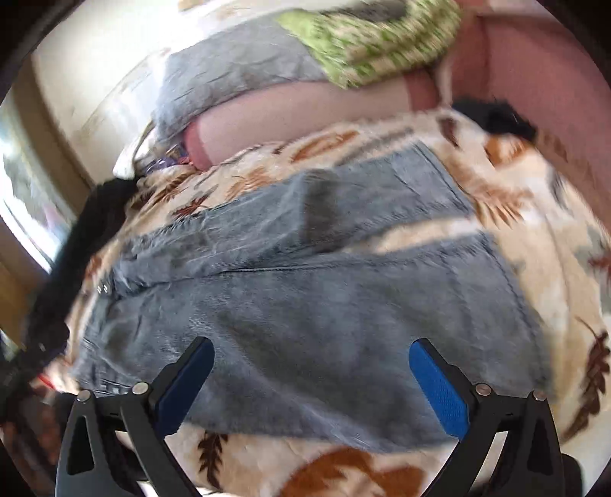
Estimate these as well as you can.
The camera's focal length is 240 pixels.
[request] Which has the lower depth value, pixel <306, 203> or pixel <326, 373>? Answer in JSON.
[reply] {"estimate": "pixel <326, 373>"}
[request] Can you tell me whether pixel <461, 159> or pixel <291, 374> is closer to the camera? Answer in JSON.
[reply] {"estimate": "pixel <291, 374>"}
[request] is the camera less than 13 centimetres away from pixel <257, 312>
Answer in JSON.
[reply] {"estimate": false}
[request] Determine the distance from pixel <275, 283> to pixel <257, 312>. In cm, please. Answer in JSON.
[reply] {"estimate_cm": 3.6}
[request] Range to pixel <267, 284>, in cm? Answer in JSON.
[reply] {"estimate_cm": 24.0}
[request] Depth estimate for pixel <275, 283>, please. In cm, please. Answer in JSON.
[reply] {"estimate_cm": 23.7}
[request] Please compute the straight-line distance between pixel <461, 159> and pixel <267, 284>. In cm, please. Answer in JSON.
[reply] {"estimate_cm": 34.7}
